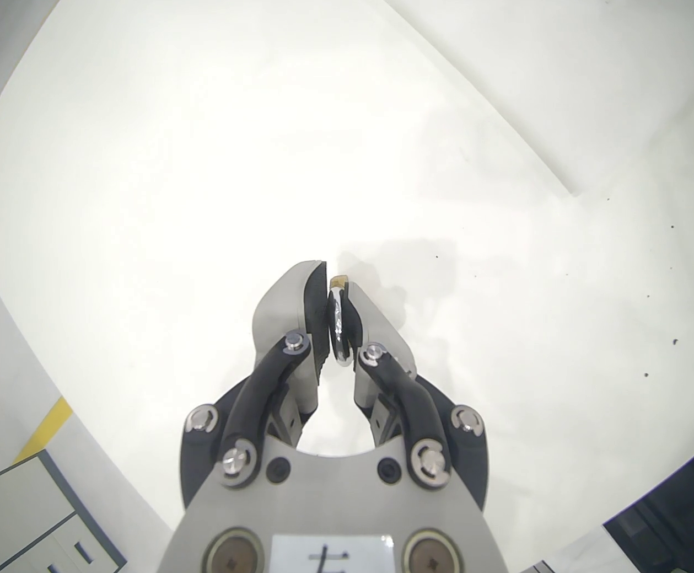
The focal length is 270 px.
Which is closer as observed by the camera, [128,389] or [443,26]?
[443,26]

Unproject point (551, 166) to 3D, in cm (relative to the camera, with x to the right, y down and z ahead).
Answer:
(11.9, -7.0, 15.0)

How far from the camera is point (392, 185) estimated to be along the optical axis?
0.537 ft

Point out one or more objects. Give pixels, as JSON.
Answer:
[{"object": "lock", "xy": [337, 328]}]

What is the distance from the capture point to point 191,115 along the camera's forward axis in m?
0.174

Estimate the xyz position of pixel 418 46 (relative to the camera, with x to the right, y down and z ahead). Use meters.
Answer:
(0.043, -0.144, 0.152)

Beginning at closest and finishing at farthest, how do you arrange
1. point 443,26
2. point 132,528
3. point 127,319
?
point 443,26, point 127,319, point 132,528

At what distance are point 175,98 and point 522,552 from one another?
1.389 ft

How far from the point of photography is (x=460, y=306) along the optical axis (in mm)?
168

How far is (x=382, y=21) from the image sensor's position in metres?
0.152

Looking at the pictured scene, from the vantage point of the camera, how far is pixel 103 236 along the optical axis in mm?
194

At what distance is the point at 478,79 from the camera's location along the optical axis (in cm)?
15.0

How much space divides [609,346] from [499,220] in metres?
0.106

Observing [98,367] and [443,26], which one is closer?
[443,26]

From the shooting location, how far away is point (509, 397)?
171 mm

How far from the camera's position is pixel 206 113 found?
0.567 ft

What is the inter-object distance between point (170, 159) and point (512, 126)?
225 mm

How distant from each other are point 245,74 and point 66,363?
0.932 ft
